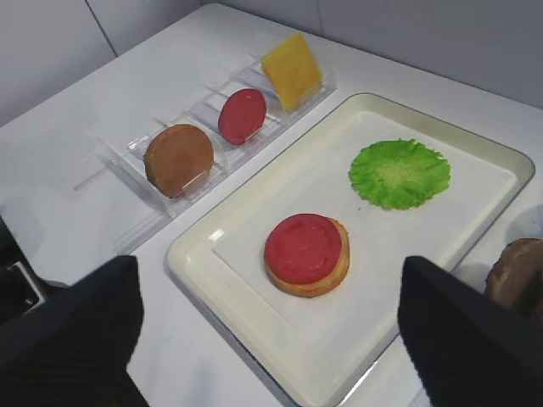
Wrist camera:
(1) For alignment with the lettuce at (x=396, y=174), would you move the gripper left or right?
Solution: Right
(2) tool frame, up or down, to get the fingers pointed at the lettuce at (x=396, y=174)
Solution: Down
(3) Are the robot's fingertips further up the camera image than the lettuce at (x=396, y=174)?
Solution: No
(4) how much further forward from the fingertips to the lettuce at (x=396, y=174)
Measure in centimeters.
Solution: About 38.3cm
